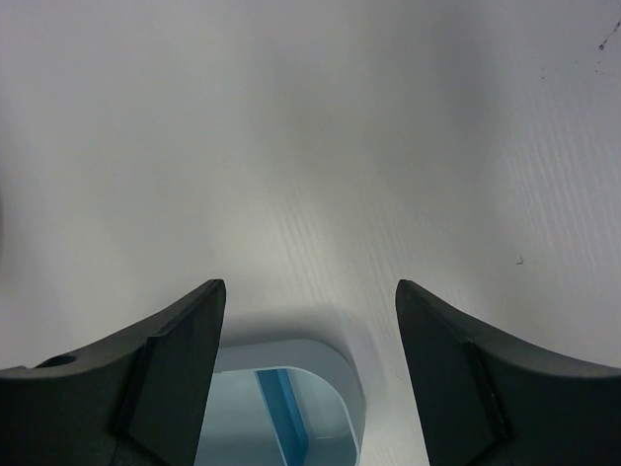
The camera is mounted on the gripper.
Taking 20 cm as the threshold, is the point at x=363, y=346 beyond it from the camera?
yes
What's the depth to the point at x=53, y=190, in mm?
312 mm
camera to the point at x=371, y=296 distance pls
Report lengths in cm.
26.3 cm
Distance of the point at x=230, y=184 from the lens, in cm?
26.9 cm
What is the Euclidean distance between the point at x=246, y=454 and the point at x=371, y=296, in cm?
17.7 cm
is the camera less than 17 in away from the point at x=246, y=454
yes
